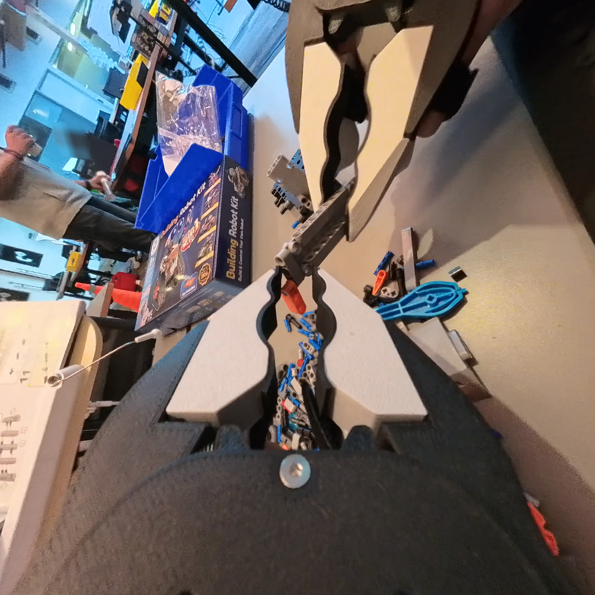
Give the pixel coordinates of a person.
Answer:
[41, 199]

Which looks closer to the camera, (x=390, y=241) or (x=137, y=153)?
(x=390, y=241)

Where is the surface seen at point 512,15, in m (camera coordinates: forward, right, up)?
(0.183, 0.158, 0.207)

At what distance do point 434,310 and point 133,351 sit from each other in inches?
56.22

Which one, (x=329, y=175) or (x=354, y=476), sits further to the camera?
(x=329, y=175)

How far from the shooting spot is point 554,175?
0.157 metres

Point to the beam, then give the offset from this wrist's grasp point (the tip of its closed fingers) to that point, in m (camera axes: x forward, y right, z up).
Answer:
(317,231), offset (-0.001, 0.012, 0.024)

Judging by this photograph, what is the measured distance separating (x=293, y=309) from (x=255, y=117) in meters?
0.503

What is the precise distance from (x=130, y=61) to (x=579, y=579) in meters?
6.540

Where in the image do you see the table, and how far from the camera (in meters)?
[482, 225], 0.178 meters

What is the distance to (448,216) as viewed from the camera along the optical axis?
0.641ft

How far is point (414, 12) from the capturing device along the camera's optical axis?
10.8cm

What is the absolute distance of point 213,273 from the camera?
12.74 inches

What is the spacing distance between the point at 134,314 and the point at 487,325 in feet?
6.851

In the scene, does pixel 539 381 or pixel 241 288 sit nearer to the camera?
pixel 539 381

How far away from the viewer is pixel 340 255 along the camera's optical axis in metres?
0.262

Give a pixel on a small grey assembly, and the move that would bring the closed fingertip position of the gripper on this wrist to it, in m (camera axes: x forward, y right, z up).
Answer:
[286, 174], offset (0.095, -0.011, 0.106)

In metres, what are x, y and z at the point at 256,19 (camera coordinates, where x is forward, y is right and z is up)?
(2.813, -0.463, 3.138)

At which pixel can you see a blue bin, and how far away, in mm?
(193, 161), 405 mm

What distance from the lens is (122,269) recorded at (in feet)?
14.420

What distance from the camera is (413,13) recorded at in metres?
0.108

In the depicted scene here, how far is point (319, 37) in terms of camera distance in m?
0.132
